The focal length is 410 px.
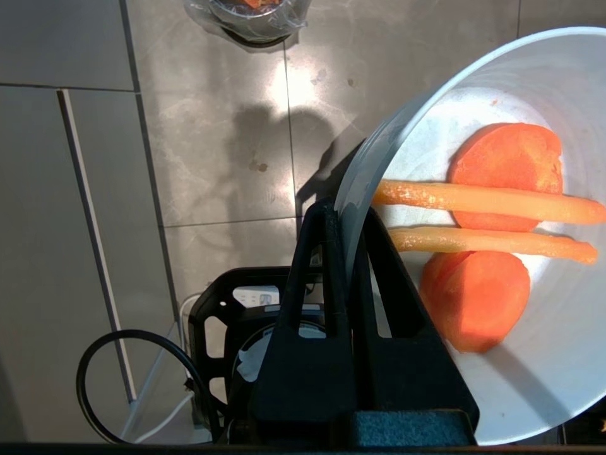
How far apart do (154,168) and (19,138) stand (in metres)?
0.579

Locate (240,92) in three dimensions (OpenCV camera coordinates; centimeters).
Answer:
(-16.0, -34.2, 104.8)

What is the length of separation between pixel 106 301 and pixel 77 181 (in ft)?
0.706

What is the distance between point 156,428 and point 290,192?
2.127 ft

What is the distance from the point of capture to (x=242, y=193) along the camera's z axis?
112.8 cm

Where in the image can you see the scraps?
(488,202)

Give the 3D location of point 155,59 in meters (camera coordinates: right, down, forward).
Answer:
(-0.363, -0.414, 1.014)

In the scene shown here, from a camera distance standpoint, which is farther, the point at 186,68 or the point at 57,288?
the point at 186,68

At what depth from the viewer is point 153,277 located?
3.188 feet

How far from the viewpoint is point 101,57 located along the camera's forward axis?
0.785 meters

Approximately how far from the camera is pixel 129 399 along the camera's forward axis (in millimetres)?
796

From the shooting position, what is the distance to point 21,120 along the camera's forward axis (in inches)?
20.83

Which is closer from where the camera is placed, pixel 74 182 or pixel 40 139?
pixel 40 139

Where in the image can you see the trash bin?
(248, 16)

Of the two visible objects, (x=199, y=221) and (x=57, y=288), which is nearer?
(x=57, y=288)

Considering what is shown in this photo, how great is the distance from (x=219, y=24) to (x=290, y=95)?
0.774 feet

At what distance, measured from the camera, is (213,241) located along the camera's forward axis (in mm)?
1165

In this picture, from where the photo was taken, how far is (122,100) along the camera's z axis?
877 mm

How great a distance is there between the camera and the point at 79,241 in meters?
0.648
